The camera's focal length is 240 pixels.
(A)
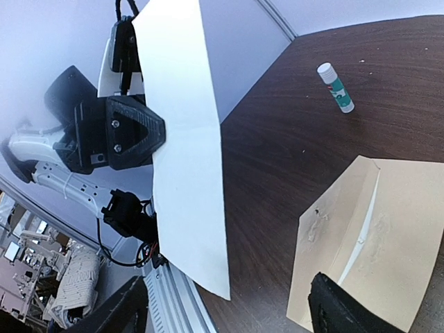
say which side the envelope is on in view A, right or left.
right
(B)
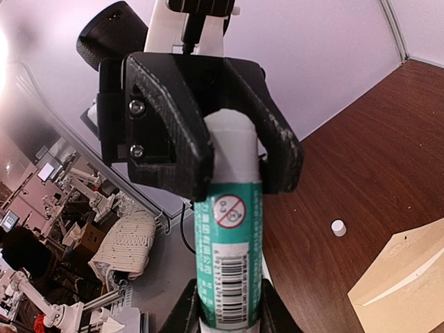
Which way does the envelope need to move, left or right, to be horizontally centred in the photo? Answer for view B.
left
